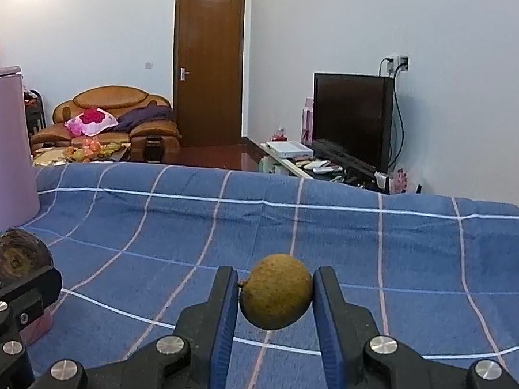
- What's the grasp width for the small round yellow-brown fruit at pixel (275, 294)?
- 2.6 cm
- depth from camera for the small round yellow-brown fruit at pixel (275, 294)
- 10.9 cm
